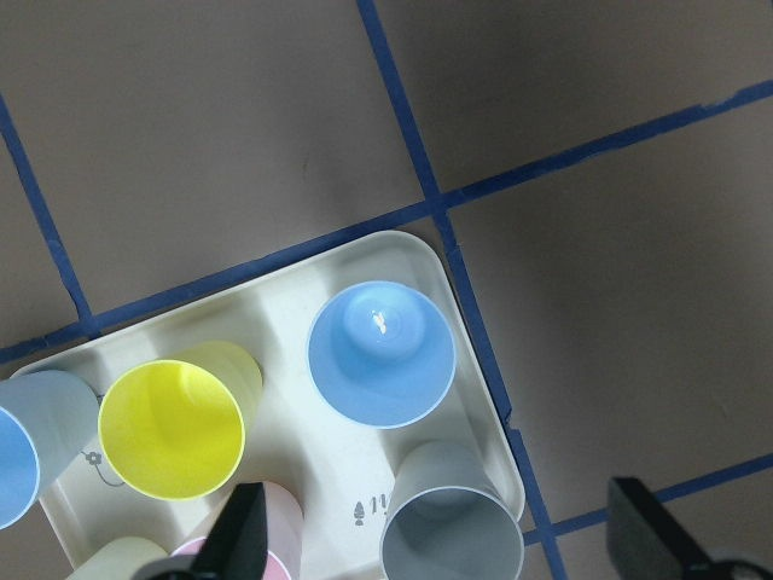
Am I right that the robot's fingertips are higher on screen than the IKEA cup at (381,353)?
No

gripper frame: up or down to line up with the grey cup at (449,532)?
Down

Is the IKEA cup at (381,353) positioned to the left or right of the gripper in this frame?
Left

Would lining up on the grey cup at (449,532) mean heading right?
Yes

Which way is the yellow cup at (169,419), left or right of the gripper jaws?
Left

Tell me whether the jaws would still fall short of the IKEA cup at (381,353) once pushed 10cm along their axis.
Yes

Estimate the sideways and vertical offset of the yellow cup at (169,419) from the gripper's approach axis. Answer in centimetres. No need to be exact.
14cm to the left and 3cm down

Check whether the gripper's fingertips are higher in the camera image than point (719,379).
No

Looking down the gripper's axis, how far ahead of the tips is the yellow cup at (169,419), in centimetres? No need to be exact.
Roughly 16cm

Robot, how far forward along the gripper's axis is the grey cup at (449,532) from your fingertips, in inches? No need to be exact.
Roughly 7in

